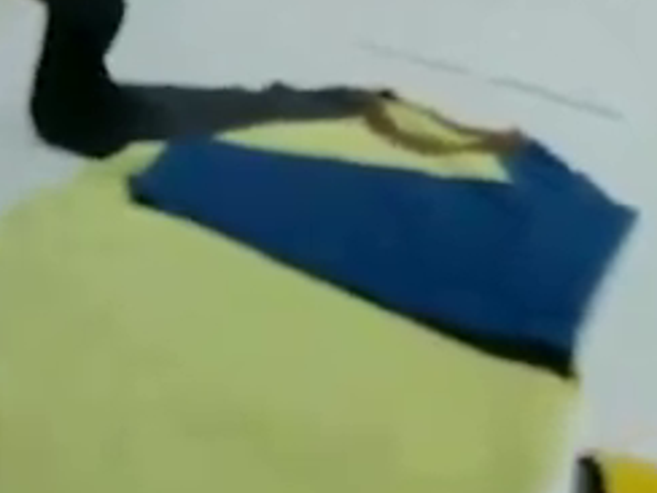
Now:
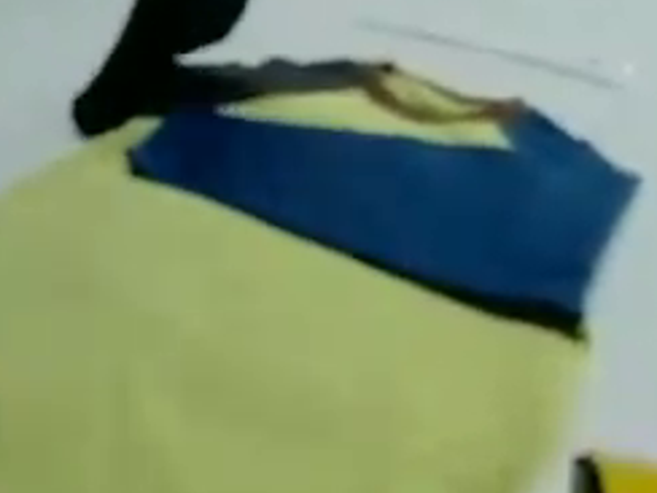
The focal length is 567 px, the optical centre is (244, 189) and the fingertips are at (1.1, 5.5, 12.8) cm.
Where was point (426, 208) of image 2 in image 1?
[420, 242]
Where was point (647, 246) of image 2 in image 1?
[643, 278]
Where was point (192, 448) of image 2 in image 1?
[183, 474]
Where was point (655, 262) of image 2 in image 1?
[649, 298]
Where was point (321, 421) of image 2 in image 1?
[311, 453]
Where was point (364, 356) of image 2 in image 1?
[355, 391]
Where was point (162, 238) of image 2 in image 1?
[160, 265]
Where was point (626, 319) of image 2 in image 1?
[617, 356]
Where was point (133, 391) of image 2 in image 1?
[127, 416]
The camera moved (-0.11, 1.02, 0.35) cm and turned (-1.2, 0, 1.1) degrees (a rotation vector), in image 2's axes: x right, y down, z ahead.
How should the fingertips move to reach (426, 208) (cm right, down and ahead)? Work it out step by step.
Same point in image 1: (420, 242)
Lens distortion: small
Without the rotation = (420, 242) rotated by (1.2, 0, -1.1) degrees = (421, 227)
Shift in y = 227 - 208 = 19 px
Pixels from centre = 227 - 189 = 38 px
Depth = (focal length · move down - pixels from centre · move ahead) / shift = (567 · 1.02 - 38 · 0.35) / 19 = (578.34 - 13.3) / 19 = 565.04 / 19 = 29.7 cm
Right of the camera ≈ 9.9 cm
Down from the camera ≈ 1.1 cm
From the fingertips = (right, down, depth) - fingertips = (9.9, 1.1, 29.7) - (1.1, 5.5, 12.8) = (8.8, -4.4, 16.9) cm
Between the fingers? no
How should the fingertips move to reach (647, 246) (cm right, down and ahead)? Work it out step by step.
Same point in image 1: (643, 278)
Lens distortion: too large to triangulate
Depth ≈ 25.7 cm
Right of the camera ≈ 22.5 cm
Down from the camera ≈ 3.2 cm
From the fingertips = (right, down, depth) - fingertips = (22.5, 3.2, 25.7) - (1.1, 5.5, 12.8) = (21.4, -2.3, 12.9) cm
Between the fingers? no
